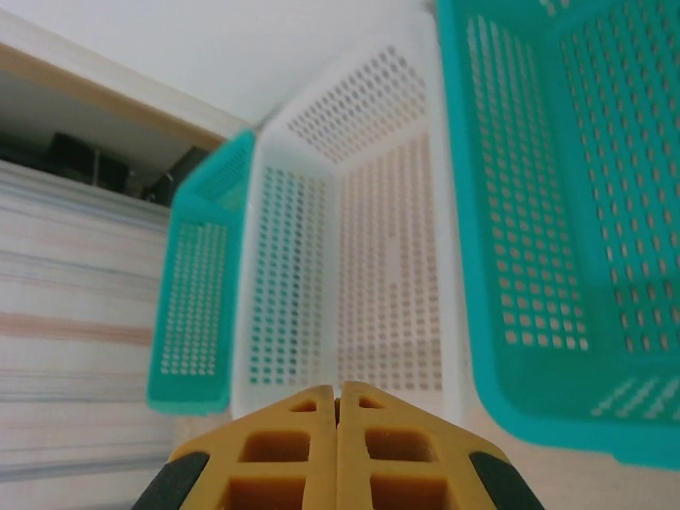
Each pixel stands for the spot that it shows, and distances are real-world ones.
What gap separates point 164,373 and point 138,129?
3085mm

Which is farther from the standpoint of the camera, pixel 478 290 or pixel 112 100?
pixel 112 100

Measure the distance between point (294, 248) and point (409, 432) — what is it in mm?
424

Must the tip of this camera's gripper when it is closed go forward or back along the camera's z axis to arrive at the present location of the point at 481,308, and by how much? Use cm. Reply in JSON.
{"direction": "forward", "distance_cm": 14.1}

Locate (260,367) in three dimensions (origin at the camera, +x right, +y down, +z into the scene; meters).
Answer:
(-0.079, 0.118, 0.432)

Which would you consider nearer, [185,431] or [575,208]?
[575,208]

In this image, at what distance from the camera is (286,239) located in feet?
1.601

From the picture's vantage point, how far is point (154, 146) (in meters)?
3.408

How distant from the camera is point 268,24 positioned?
510mm

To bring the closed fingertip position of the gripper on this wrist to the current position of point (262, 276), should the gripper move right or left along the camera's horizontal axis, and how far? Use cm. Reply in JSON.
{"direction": "left", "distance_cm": 8.3}

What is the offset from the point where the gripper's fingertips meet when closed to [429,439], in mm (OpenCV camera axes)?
(15, -3, -25)

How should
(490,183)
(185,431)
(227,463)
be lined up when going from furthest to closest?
(185,431) > (490,183) > (227,463)

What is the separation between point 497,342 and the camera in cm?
22.9

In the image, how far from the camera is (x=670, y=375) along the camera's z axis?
0.239 meters

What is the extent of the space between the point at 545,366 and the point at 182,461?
0.234 meters

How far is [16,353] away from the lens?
0.687 metres

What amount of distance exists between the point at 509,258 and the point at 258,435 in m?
0.221

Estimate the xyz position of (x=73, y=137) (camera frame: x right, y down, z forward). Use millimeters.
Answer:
(-2072, -903, 3262)

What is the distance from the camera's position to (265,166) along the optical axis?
0.501 m

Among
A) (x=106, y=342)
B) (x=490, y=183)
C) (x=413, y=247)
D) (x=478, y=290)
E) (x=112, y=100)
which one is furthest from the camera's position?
(x=106, y=342)

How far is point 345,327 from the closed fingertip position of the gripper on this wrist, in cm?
37.2

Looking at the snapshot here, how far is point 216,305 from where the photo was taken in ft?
2.261

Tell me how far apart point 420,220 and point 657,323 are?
209 millimetres

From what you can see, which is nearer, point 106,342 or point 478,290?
point 478,290

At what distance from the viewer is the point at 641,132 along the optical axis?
28.5cm

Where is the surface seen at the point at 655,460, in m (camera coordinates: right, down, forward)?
(0.125, 0.082, 0.164)

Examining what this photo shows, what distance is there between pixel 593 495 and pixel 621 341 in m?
0.099
